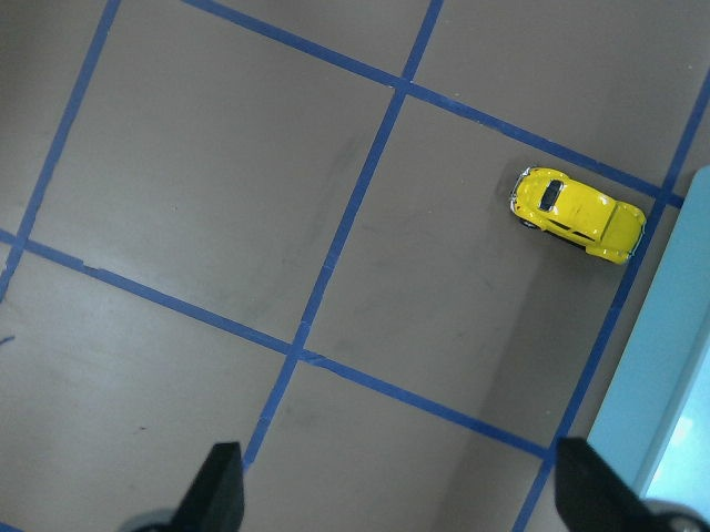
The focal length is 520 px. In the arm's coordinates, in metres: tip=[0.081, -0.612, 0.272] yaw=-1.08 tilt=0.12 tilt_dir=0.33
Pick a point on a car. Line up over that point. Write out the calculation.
Car: at (550, 202)
Spot straight below the gripper: (366, 337)
Gap right in the image ≈ 0.145 m
Gap up in the image ≈ 0.107 m
Image right, in the arm's axes = (cos(yaw), sin(yaw)) = (cos(-1.08), sin(-1.08)) = (0.471, -0.882)
Image up, in the arm's axes = (-sin(yaw), cos(yaw)) = (0.882, 0.471)
Move = gap right × image right + gap up × image up = 0.145 × (0.471, -0.882) + 0.107 × (0.882, 0.471) = (0.163, -0.077) m
Target = tip + move = (0.081, -0.612) + (0.163, -0.077) = (0.244, -0.689) m
Distance to move = √(0.163² + (-0.077)²) = 0.180 m
Lined up before the move (within 0.02 m)? 0.180 ≥ 0.02, so no
